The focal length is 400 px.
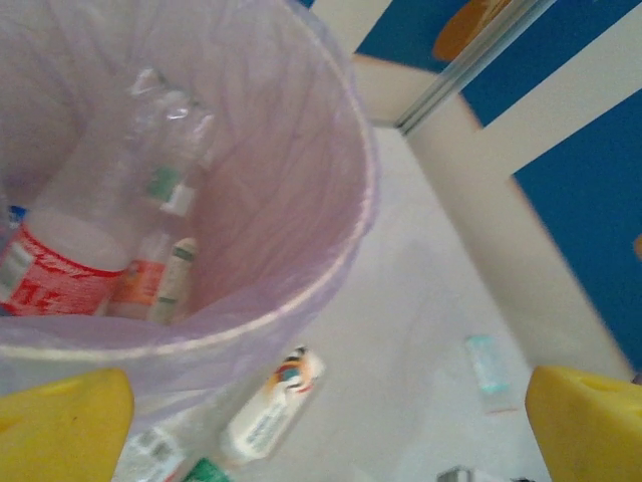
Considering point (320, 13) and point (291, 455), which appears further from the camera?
point (320, 13)

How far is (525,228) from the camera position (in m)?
0.761

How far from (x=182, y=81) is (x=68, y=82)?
3.24 inches

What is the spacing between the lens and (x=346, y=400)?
1.593 feet

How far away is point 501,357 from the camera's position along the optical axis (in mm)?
685

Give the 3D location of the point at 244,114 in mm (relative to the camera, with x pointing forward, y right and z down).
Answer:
(308, -60, -98)

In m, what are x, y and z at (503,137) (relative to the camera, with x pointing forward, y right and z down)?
(0.771, 0.357, -0.203)

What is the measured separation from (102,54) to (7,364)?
26.6 cm

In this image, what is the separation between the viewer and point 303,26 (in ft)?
0.834

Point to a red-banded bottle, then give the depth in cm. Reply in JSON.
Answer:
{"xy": [45, 272], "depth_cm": 22.7}

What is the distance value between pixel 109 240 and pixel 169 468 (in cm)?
19.1

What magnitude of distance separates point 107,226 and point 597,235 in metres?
0.745

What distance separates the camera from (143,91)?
215 millimetres

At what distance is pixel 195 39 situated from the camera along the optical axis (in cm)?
28.5

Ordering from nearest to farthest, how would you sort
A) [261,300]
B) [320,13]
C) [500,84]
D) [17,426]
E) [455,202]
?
[17,426], [261,300], [320,13], [500,84], [455,202]

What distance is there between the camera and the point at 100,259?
24.1 cm

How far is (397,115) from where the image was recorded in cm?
89.0

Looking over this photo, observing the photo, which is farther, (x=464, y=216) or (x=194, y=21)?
(x=464, y=216)
